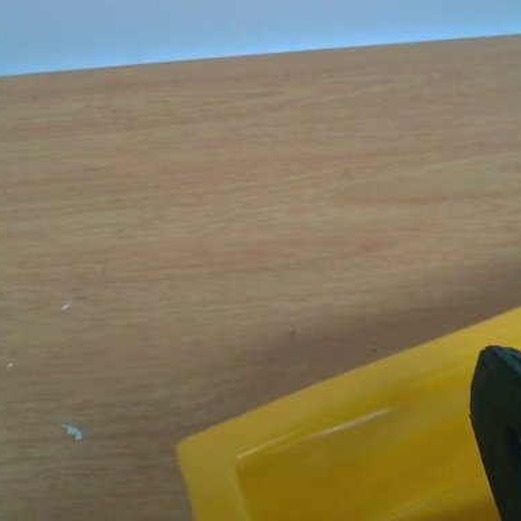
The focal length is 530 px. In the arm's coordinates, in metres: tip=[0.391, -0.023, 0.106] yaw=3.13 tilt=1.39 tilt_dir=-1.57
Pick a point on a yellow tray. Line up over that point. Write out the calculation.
Yellow tray: at (323, 456)
Going straight down, the gripper lands at: (233, 489)
Gap right in the picture ≈ 0.023 m
Gap up in the picture ≈ 0.012 m
Picture right, in the arm's axes = (cos(yaw), sin(yaw)) = (cos(3.13), sin(3.13)) = (-1.000, 0.012)
Picture up, in the arm's axes = (-sin(yaw), cos(yaw)) = (-0.012, -1.000)
Move = gap right * picture right + gap up * picture up = 0.023 * (-1.000, 0.012) + 0.012 * (-0.012, -1.000) = (-0.023, -0.012) m
New position = tip + move = (0.391, -0.023) + (-0.023, -0.012) = (0.368, -0.035) m
Length of the move = sqrt((-0.023)^2 + (-0.012)^2) = 0.026 m
Lined up before moving (within 0.02 m)? 0.026 >= 0.02, so no
